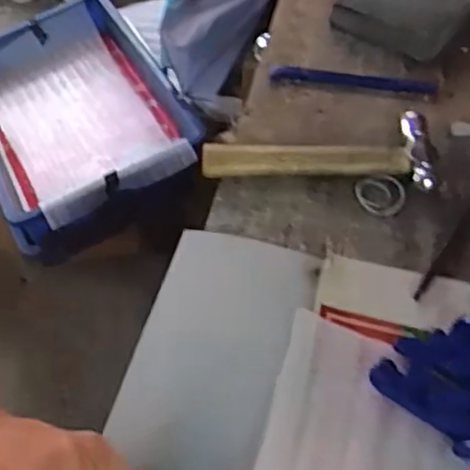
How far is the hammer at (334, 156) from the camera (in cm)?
45.1
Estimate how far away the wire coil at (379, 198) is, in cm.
43.6
